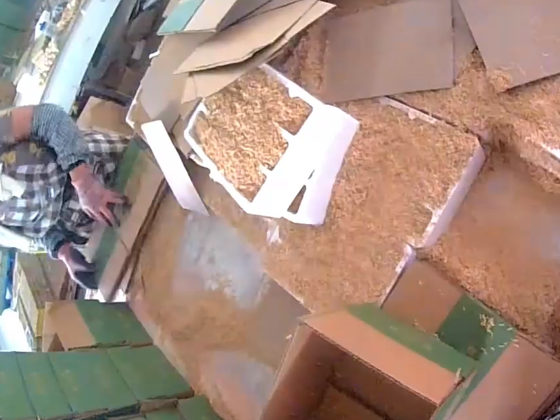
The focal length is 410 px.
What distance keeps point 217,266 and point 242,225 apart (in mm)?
170

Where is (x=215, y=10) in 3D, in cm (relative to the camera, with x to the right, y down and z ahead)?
(-14.1, -36.5, 68.8)

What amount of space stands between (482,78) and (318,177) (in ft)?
0.948

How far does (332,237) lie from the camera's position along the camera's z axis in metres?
0.645

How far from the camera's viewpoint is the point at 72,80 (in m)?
2.122

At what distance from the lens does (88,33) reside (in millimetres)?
2023

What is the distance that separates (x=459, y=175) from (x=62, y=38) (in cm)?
241.8

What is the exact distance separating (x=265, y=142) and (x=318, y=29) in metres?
0.305

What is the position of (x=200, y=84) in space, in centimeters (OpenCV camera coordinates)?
(-13.0, -18.9, 60.0)

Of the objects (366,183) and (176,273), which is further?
(176,273)

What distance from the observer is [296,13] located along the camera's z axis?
0.601m

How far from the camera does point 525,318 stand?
492 mm

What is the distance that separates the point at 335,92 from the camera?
667 millimetres

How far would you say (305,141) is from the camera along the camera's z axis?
1.845 ft

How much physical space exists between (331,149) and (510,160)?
28.0cm

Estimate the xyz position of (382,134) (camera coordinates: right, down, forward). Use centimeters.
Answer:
(15.7, -11.9, 60.6)

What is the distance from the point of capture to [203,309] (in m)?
0.941

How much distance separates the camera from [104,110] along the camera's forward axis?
252.2cm

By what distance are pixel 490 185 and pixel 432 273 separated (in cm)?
17.5
